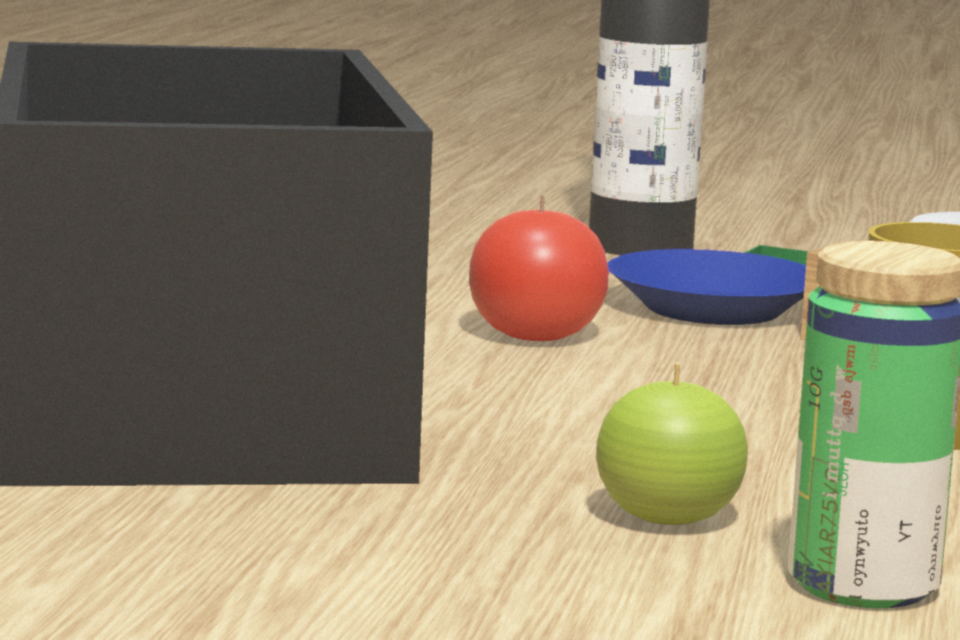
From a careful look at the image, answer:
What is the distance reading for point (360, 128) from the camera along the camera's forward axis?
1.117 metres

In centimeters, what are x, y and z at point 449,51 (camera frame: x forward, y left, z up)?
(281.0, 3.5, 31.2)

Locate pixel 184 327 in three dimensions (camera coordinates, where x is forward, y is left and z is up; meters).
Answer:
(1.120, 0.137, -0.003)

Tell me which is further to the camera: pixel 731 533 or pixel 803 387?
pixel 731 533

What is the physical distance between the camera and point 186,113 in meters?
1.387

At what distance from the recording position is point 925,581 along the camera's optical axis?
1.012 meters

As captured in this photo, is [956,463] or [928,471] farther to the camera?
[956,463]

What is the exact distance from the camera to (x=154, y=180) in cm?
110.2

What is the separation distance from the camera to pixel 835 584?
3.312 ft

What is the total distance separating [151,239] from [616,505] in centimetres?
24.9

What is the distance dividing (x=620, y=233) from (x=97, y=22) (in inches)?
54.84

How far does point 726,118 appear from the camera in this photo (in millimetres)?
2381

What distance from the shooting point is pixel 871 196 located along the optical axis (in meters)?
1.984

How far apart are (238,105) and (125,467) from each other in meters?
0.324

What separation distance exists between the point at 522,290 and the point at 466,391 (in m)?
0.103

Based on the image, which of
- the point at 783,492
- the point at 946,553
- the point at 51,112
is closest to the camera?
the point at 946,553

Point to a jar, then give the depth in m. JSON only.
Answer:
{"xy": [876, 424], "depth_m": 0.989}

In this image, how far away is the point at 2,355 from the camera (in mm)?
1110
